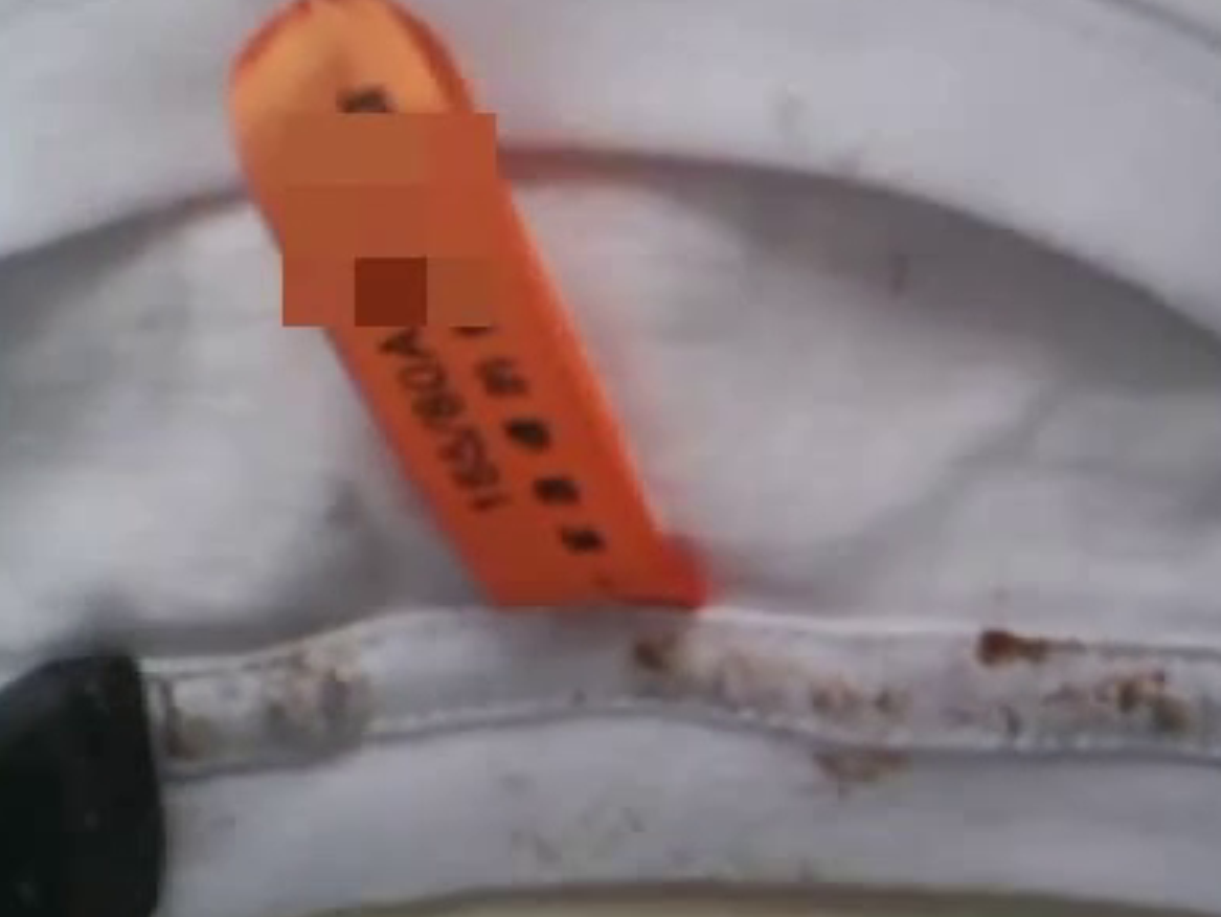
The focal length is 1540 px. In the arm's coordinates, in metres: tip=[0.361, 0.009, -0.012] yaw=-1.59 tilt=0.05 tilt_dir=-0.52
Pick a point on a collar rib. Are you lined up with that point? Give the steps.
Collar rib: at (795, 714)
Where the gripper would land: (777, 772)
Error right in the picture ≈ 0.001 m
Error up in the picture ≈ 0.009 m
Picture right, in the arm's axes = (cos(yaw), sin(yaw)) = (cos(-1.59), sin(-1.59)) = (-0.019, -1.000)
Picture up, in the arm's axes = (-sin(yaw), cos(yaw)) = (1.000, -0.019)
Move = error right × picture right + error up × picture up = 0.001 × (-0.019, -1.000) + 0.009 × (1.000, -0.019) = (0.009, -0.001) m
New position = tip + move = (0.361, 0.009) + (0.009, -0.001) = (0.370, 0.008) m
Length of the move = √(0.009² + (-0.001)²) = 0.009 m
Lined up (within 0.02 m)? 0.009 < 0.02, so yes
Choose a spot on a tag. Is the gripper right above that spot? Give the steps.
Tag: at (447, 334)
Where the gripper would land: (777, 772)
Error right in the picture ≈ -0.021 m
Error up in the picture ≈ 0.041 m
Picture right, in the arm's axes = (cos(yaw), sin(yaw)) = (cos(-1.59), sin(-1.59)) = (-0.019, -1.000)
Picture up, in the arm's axes = (-sin(yaw), cos(yaw)) = (1.000, -0.019)
Move = error right × picture right + error up × picture up = -0.021 × (-0.019, -1.000) + 0.041 × (1.000, -0.019) = (0.041, 0.020) m
New position = tip + move = (0.361, 0.009) + (0.041, 0.020) = (0.402, 0.029) m
Length of the move = √(0.041² + 0.020²) = 0.046 m
Lined up (within 0.02 m)? 0.046 ≥ 0.02, so no
